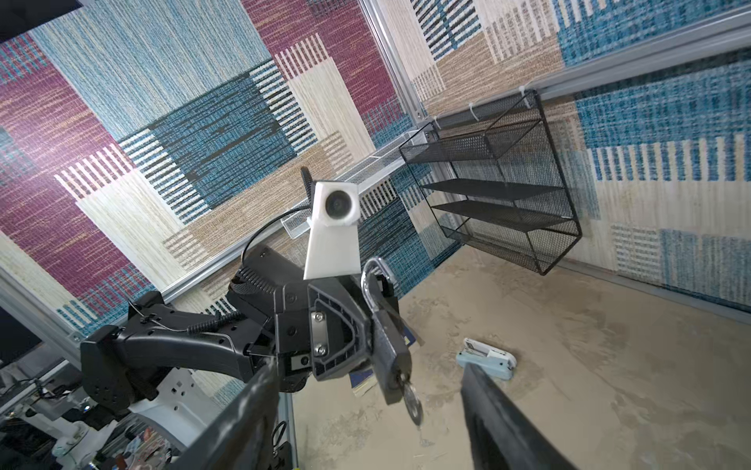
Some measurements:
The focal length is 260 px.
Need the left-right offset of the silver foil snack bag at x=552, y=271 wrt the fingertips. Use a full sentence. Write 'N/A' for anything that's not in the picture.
N/A

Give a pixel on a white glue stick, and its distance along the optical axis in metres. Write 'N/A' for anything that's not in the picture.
N/A

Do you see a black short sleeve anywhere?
no

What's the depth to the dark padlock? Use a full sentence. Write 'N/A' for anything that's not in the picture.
The dark padlock appears at a camera distance of 0.123 meters.

